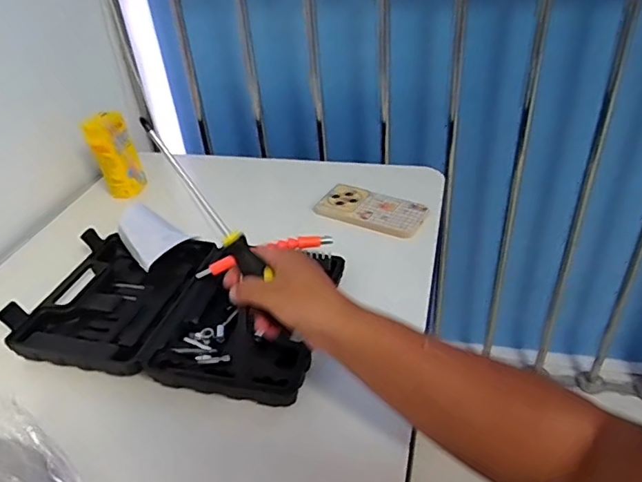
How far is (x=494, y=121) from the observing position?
1011 mm

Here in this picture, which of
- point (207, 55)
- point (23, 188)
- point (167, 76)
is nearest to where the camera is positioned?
point (23, 188)

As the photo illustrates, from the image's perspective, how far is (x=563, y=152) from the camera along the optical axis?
1.15m

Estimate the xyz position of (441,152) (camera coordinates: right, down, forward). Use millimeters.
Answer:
(240, -176, 1013)

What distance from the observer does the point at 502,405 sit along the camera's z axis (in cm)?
37.6

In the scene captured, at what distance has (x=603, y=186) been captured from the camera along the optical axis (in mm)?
1224

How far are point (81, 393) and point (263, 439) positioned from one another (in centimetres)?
19.7

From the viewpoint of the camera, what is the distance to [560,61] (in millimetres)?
955

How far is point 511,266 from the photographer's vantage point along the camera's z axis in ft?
4.12

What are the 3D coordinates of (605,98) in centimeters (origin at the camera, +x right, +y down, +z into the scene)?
(59.0, -29.5, 105.2)

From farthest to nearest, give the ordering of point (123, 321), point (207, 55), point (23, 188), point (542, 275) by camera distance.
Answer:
point (542, 275), point (207, 55), point (23, 188), point (123, 321)

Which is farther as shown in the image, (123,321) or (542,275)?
(542,275)

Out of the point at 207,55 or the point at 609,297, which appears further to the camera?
the point at 609,297

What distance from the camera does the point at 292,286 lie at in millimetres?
420

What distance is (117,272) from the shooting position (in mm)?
691

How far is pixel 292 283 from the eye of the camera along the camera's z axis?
421 millimetres

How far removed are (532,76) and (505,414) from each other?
2.621 ft

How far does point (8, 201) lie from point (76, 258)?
0.15 m

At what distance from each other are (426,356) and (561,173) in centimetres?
95.9

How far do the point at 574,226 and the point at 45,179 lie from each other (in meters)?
1.18

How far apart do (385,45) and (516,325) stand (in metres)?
0.79

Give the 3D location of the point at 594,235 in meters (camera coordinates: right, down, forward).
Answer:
(0.686, -0.015, 1.272)

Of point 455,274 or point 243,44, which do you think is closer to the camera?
point 243,44
